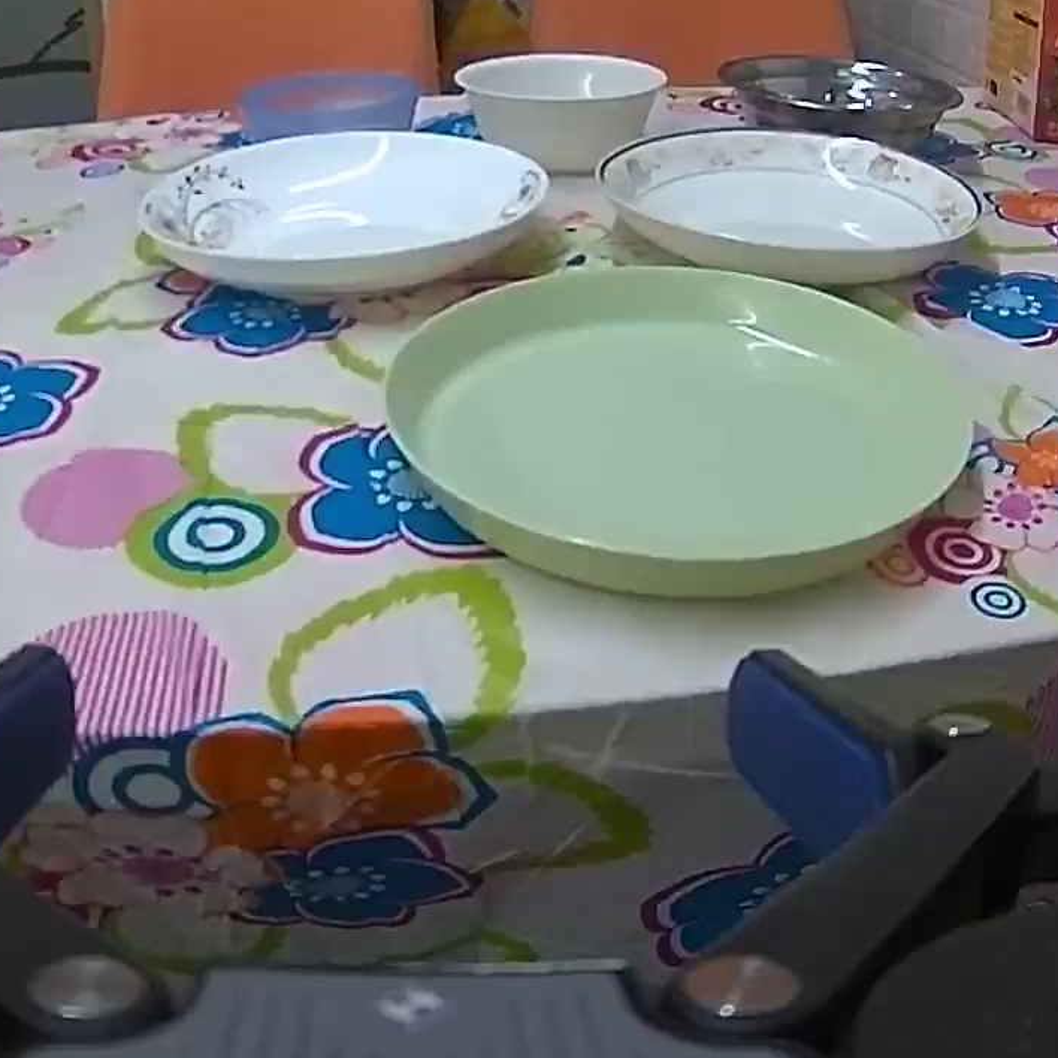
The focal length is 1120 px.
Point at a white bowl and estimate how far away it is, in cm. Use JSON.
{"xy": [564, 109], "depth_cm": 54.2}
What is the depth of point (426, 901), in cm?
25.5
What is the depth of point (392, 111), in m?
0.570
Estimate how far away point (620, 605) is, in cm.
26.9
